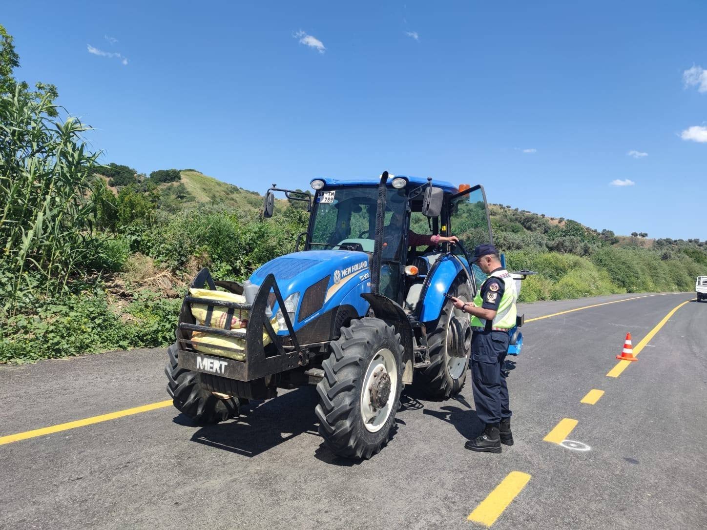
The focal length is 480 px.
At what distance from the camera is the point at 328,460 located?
378 centimetres

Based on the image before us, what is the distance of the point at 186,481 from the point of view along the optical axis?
3.32 meters

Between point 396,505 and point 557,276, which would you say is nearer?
point 396,505

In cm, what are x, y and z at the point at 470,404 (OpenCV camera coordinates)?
(135, 161, 554)

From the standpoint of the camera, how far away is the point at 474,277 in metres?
6.86

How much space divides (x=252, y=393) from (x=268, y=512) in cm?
93

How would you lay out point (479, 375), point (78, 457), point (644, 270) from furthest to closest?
point (644, 270) > point (479, 375) > point (78, 457)

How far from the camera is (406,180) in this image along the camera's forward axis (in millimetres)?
4859

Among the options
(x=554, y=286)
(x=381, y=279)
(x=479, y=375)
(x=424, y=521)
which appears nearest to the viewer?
(x=424, y=521)

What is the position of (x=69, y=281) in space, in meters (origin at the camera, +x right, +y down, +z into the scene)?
(-4.75, 0.27, 8.00)

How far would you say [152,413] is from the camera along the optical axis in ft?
15.3

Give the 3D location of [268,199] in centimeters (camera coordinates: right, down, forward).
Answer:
(-99, -77, 558)

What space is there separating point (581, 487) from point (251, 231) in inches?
384

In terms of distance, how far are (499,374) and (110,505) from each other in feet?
10.2

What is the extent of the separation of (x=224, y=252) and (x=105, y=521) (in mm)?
8827

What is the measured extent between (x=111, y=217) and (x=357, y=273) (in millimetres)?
7535

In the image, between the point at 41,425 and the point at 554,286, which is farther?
the point at 554,286

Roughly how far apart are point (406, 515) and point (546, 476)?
1.34 meters

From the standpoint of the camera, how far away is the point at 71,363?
6254 millimetres

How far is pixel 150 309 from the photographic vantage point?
8.38 meters

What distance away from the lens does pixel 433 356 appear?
5.24 m

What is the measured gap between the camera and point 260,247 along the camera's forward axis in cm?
1177

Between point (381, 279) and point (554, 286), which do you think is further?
point (554, 286)
